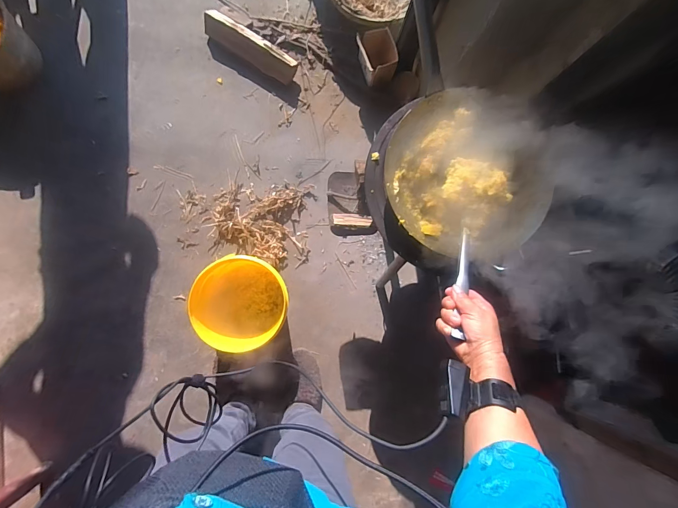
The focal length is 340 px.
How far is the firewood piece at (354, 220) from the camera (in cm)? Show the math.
Edge pixels: (332, 219), (372, 220)
Physical size ≈ 9.8 cm
Apparent size = √((372 − 332)² + (220 − 219)²) = 40 px
Depth = focal length × physical size / apparent size = 340 × 9.8 / 40 = 83.3 cm
